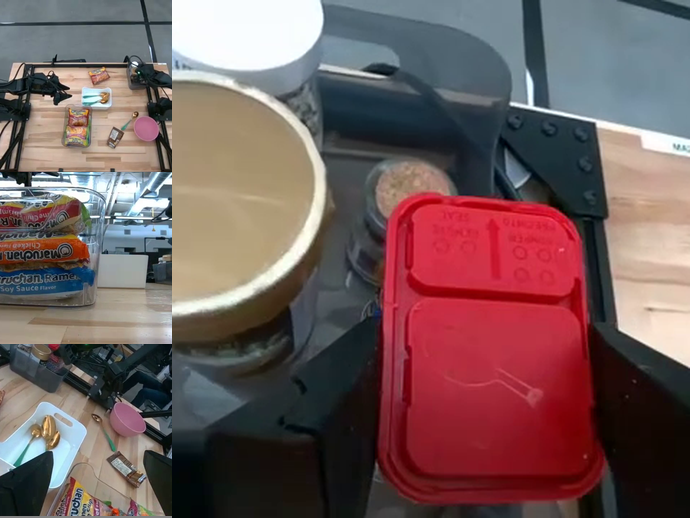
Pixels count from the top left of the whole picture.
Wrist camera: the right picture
Give me the range from the camera to the gold-lidded jar at <173, 203>. [centimetres]
10.1 cm
Tell me the distance from the camera to the red-lidded container at <486, 362>. [centimetres]
9.4 cm
I need to know: is the spot at pixel <633, 496> nearer the camera than the white-lidded jar at <231, 34> is?
yes
Please verify whether the lens is less than 10 cm from the spot at pixel <654, 458>.
yes
How far away from the viewer does the spot at pixel <494, 36> sit, in centimetres?
157.3 cm
Verify: the spot at pixel <527, 82> has smaller depth from the camera than the spot at pixel <580, 188>.
no
